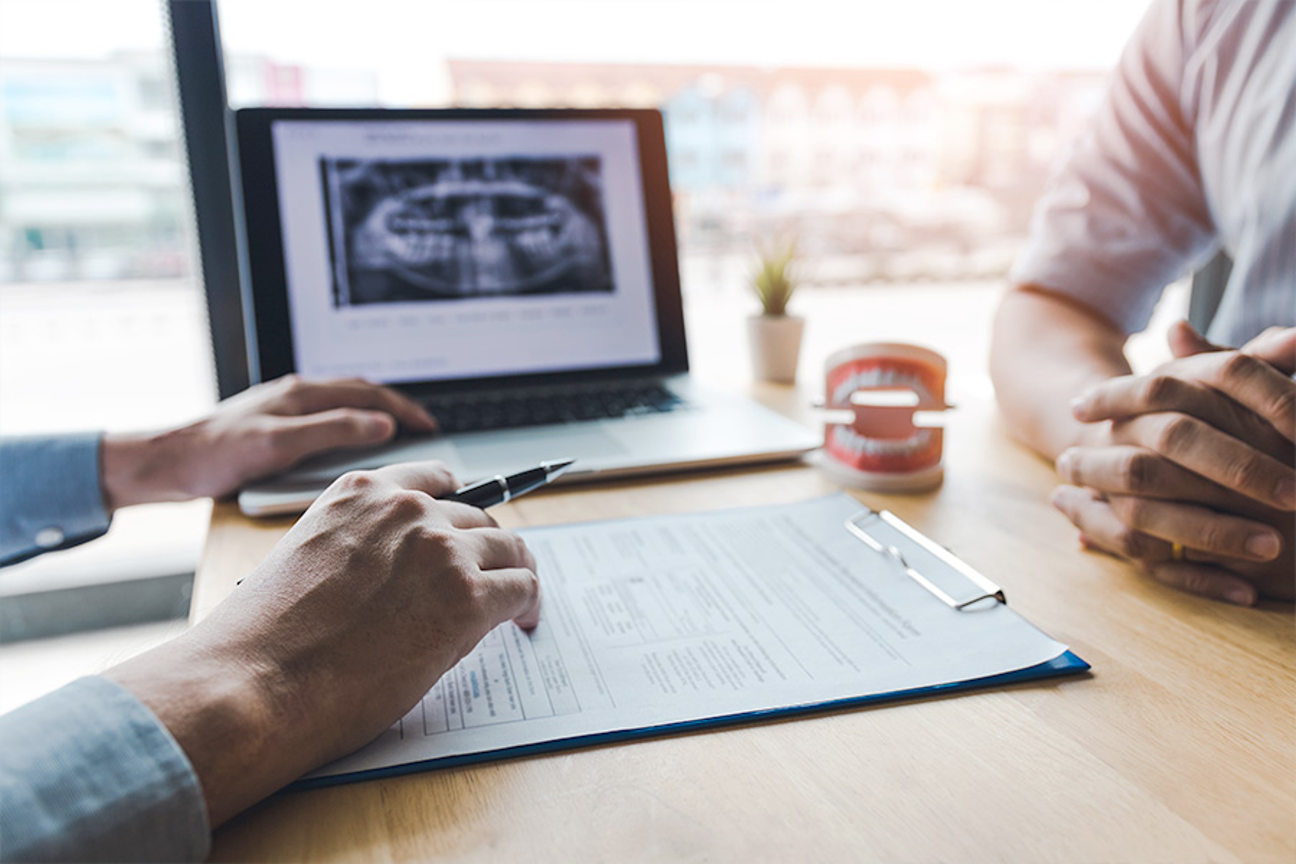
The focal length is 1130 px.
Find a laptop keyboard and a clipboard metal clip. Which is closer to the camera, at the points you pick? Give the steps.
Laptop keyboard: pixel (550, 405), depth: about 66.8 cm
Clipboard metal clip: pixel (929, 547), depth: about 45.9 cm
Compare the depths: 45.9 < 66.8
Answer: clipboard metal clip
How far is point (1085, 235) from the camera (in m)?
0.673
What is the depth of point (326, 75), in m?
0.919
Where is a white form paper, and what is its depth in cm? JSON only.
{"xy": [706, 632], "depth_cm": 39.9}
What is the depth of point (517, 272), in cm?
69.7
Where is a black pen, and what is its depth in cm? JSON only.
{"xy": [506, 486], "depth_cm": 44.9}
